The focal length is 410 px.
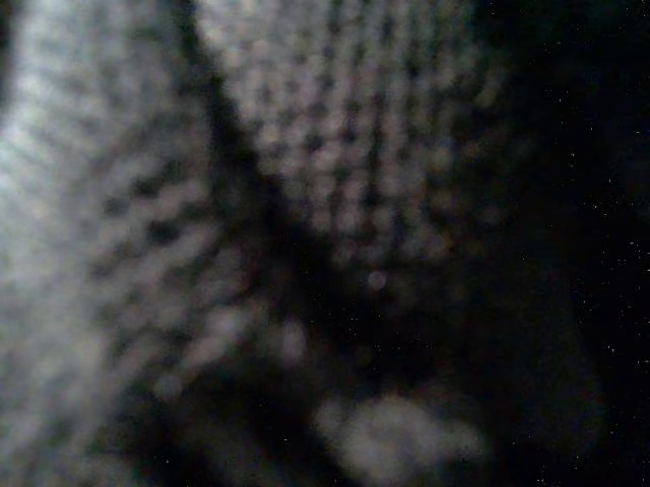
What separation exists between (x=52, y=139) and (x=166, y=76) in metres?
0.01

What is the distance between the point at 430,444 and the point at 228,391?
1.7 centimetres

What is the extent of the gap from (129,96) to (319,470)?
35mm

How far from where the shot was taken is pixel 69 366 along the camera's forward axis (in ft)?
0.11

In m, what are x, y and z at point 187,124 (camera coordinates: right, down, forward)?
(-0.012, -0.010, 0.034)

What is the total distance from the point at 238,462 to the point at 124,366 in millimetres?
12

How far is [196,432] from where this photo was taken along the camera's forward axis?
31 millimetres

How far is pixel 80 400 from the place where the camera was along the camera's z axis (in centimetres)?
3.2

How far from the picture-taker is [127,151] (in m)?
0.03

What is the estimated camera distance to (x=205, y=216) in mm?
34

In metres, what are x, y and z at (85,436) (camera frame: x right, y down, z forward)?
(-0.018, 0.015, 0.031)

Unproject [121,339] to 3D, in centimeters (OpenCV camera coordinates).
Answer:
(-1.6, 0.8, 3.2)

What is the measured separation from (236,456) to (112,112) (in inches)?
1.17

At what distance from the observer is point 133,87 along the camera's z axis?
3.4 cm

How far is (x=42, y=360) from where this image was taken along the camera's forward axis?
0.109 ft

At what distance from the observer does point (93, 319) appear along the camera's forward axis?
3.3cm

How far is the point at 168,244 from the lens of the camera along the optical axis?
0.111 ft
